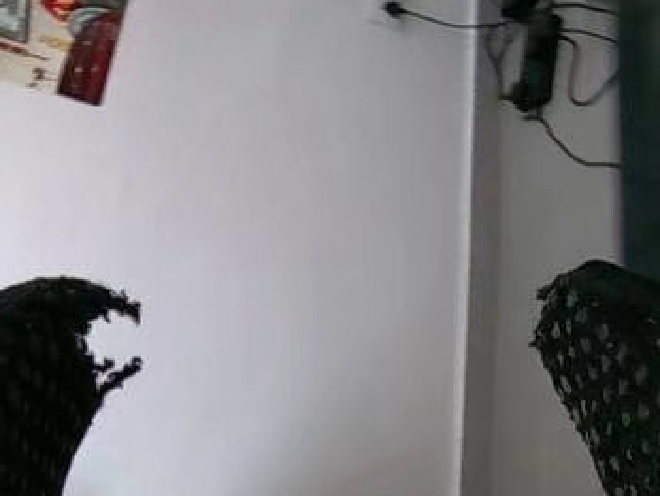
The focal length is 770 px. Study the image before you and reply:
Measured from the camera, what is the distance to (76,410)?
0.088 metres

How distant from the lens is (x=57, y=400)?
0.081 meters

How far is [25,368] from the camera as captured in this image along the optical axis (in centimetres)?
7.4

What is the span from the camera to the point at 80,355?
0.089 m

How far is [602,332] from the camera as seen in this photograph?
0.295ft

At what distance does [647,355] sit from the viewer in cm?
8.0

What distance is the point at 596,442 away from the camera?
9.2 centimetres
